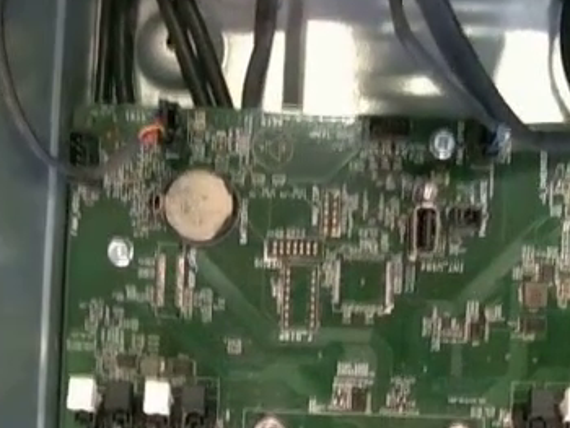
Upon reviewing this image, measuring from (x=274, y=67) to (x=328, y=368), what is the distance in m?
0.098

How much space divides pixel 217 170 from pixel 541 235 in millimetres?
98

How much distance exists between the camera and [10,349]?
0.170 metres

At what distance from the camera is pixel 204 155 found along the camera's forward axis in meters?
0.198

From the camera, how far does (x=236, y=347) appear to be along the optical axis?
190 mm

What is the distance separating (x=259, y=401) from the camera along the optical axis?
0.614ft

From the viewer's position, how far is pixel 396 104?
0.210 meters

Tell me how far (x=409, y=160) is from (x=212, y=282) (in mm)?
69

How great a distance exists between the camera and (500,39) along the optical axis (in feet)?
0.689

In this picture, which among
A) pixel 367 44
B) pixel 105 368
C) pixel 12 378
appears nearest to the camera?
pixel 12 378

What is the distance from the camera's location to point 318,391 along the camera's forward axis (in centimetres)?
18.6

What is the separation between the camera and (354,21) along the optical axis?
215 mm

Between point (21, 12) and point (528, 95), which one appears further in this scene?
point (528, 95)

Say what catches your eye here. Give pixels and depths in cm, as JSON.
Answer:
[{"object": "round silver coin battery", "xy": [199, 205], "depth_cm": 19.0}]

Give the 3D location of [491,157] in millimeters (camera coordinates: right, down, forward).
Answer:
(59, -16, 182)

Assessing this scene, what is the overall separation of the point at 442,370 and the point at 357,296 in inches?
1.30

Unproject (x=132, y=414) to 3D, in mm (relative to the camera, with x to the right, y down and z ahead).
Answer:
(-42, 56, 179)
